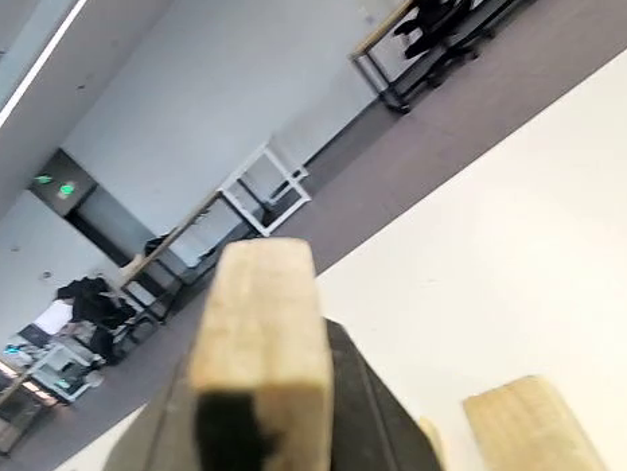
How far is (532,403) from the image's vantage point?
18.0 centimetres

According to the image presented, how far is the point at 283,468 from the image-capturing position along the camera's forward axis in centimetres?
4.9

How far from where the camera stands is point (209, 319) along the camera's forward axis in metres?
0.059

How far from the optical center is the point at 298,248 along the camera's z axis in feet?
0.260

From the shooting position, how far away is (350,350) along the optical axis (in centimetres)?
7.7

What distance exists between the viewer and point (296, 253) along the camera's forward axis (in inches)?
3.03

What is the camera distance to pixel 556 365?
0.648 feet
